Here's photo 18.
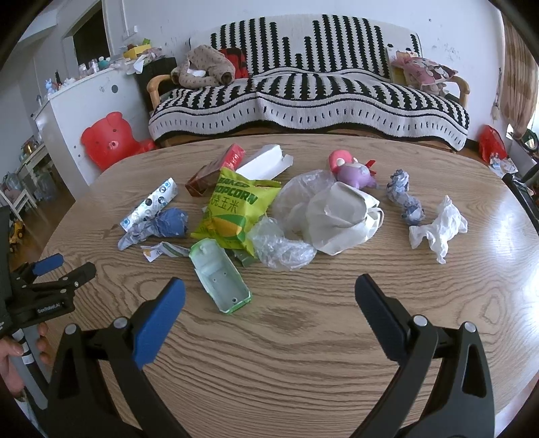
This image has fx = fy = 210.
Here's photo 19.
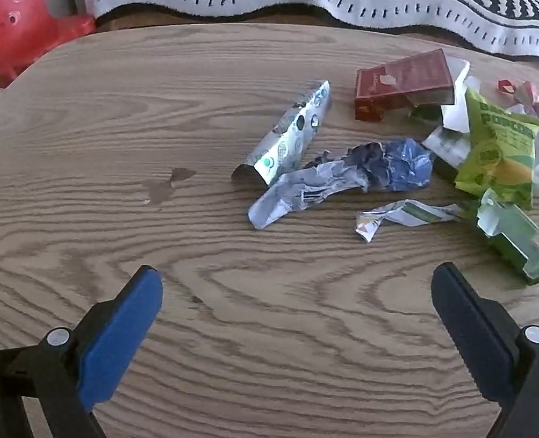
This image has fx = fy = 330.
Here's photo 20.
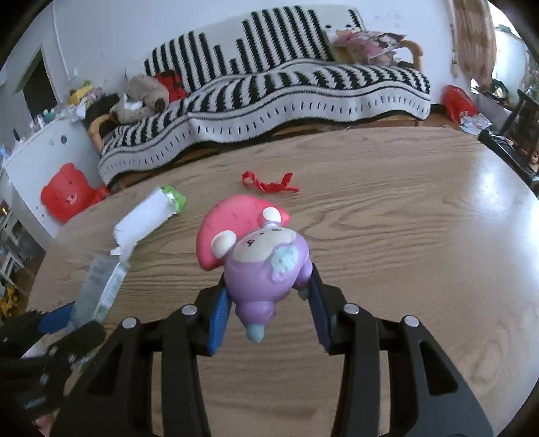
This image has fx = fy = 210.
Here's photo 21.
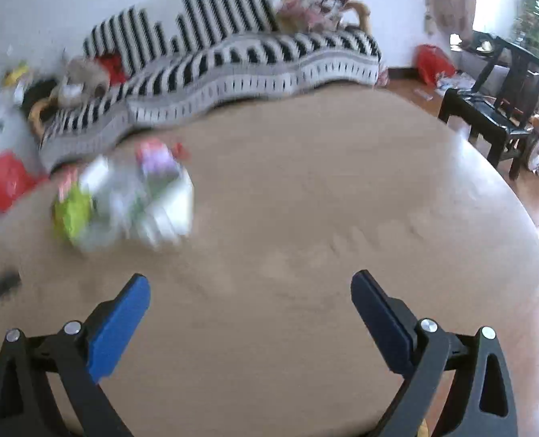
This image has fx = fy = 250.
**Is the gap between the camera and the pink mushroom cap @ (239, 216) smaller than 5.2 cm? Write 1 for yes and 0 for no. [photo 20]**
0

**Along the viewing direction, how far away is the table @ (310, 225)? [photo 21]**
Close to 25.3 cm.

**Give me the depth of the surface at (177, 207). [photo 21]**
Roughly 23.5 cm from the viewpoint.

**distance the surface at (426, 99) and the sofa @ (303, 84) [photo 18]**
I get 57.9 cm.

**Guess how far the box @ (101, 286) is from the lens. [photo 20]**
Close to 11.1 cm.

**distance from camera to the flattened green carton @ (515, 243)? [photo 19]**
Roughly 18.8 cm.

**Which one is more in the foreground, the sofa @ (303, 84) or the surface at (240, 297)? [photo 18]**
The nearer one is the surface at (240, 297).

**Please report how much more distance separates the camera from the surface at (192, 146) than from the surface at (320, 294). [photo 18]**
26.4 cm, approximately.

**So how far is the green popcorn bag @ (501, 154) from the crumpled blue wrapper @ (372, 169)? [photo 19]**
The distance is about 9.7 cm.

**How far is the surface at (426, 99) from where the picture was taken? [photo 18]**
60.6 cm from the camera.

